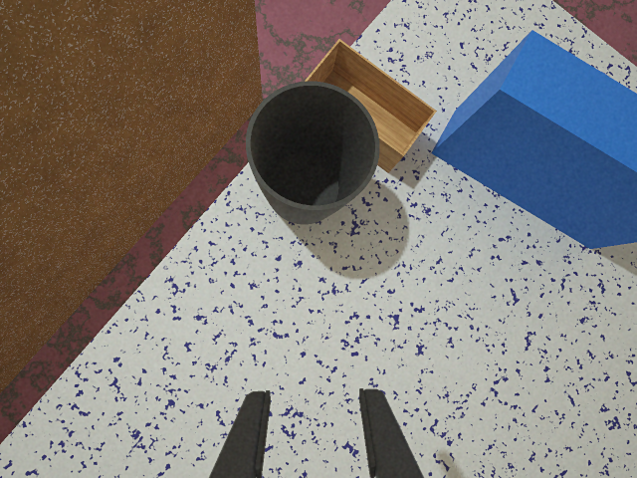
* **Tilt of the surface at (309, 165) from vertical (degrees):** 90°
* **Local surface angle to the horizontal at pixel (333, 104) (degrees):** 86°
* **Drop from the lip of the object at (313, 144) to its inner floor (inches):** 4.0 inches
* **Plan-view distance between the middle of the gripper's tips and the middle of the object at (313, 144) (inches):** 5.1 inches
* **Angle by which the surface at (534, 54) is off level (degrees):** 0°
